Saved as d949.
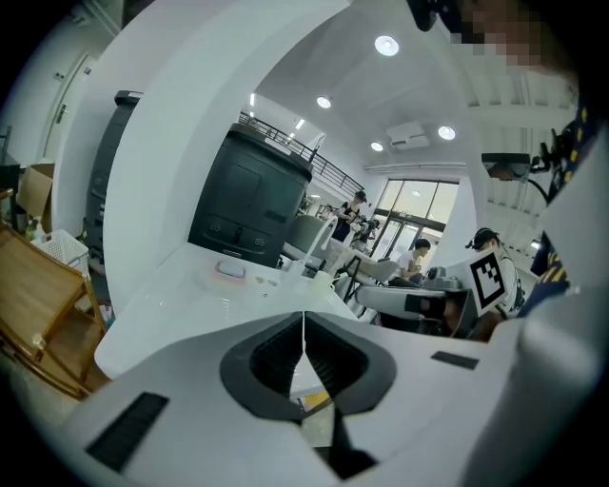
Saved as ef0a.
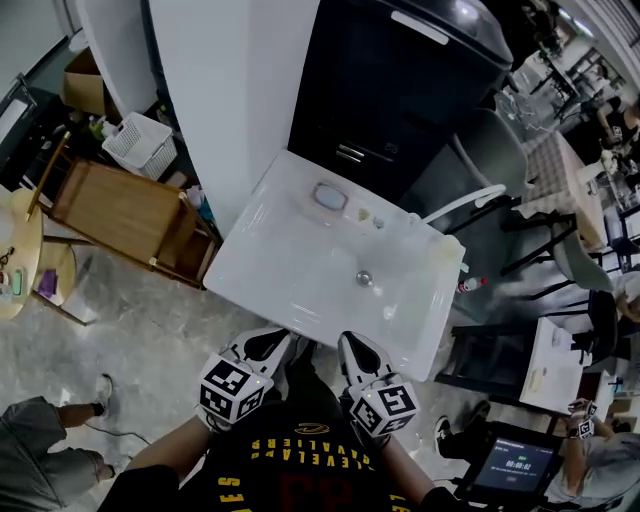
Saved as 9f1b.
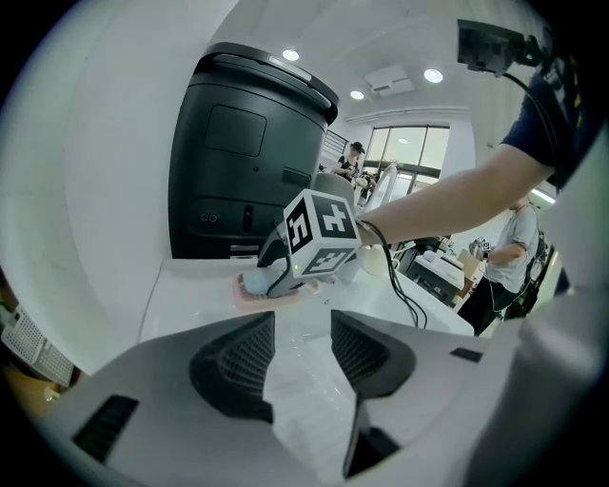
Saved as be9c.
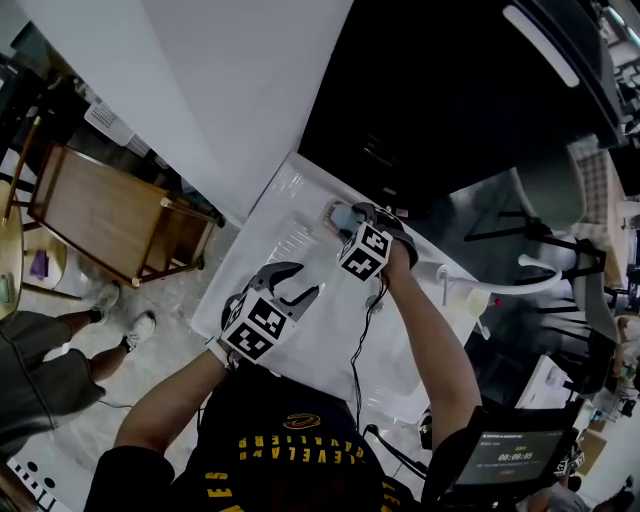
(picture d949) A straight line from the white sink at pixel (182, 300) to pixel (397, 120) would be 5.3 m long.
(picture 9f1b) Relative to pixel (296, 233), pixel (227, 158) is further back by 0.2 m.
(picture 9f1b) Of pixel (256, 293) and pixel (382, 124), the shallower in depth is pixel (256, 293).
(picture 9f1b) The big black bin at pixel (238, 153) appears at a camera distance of 0.3 m.
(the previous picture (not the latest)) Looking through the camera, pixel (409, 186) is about 3.9 m away.
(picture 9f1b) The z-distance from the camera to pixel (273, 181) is 0.4 m.
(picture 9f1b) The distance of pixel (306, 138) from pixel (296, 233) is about 0.4 m.
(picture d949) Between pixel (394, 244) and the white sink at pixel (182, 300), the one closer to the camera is the white sink at pixel (182, 300).
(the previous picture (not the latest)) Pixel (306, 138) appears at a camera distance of 0.4 m.
